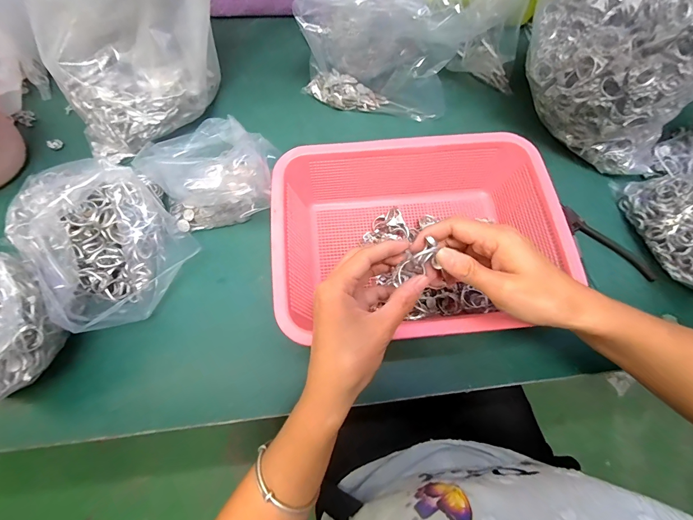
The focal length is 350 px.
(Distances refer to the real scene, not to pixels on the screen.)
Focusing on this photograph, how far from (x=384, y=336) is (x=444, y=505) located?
0.396ft

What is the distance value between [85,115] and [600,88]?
61.2 cm

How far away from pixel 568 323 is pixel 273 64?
54.9cm

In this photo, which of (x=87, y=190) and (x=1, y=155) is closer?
(x=87, y=190)

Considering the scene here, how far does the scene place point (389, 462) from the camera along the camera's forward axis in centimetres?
43.2

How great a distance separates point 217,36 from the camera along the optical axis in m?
0.556

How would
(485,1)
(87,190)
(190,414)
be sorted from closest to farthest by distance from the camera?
(87,190) → (485,1) → (190,414)

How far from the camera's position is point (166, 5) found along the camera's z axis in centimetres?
40.9

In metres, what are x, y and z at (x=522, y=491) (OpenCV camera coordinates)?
(0.122, 0.161, 0.240)

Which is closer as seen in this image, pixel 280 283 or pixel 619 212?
pixel 280 283

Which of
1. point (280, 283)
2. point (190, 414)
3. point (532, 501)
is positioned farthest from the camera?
point (190, 414)

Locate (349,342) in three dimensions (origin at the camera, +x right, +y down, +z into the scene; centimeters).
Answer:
(0.2, 5.6, 23.6)

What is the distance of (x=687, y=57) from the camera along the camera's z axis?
1.120 ft

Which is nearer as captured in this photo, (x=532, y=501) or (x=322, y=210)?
(x=532, y=501)

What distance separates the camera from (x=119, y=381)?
422 millimetres

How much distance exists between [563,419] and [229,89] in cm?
122.7

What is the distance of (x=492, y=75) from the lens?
1.757ft

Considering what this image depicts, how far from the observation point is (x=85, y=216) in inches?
14.99

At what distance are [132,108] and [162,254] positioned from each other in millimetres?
192

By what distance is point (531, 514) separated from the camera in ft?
0.732

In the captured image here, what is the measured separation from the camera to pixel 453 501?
0.236 m

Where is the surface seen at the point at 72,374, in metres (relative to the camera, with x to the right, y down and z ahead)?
(-0.308, 0.129, 0.389)

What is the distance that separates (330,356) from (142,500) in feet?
3.398
